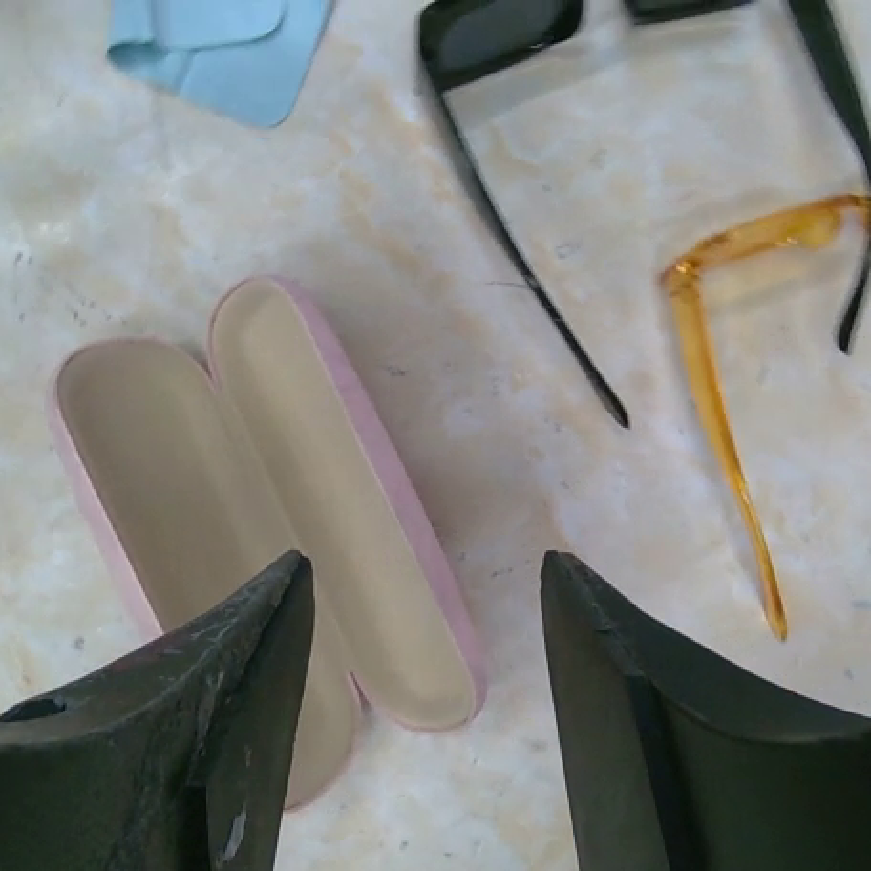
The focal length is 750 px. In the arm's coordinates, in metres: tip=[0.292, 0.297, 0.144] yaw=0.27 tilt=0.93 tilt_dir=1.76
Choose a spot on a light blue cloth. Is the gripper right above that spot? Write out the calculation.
Light blue cloth: pixel (228, 56)
Going straight down, the gripper lands at: (403, 545)
Error right in the image ≈ -0.063 m
Error up in the image ≈ 0.176 m
Image right, in the arm's axes = (cos(yaw), sin(yaw)) = (cos(0.27), sin(0.27)) = (0.964, 0.267)
Image up, in the arm's axes = (-sin(yaw), cos(yaw)) = (-0.267, 0.964)
Move = error right × image right + error up × image up = -0.063 × (0.964, 0.267) + 0.176 × (-0.267, 0.964) = (-0.108, 0.153) m
Goal = tip + move = (0.292, 0.297) + (-0.108, 0.153) = (0.184, 0.450) m
Length of the move = √((-0.108)² + 0.153²) = 0.187 m
Lined up (within 0.02 m)? 0.187 ≥ 0.02, so no
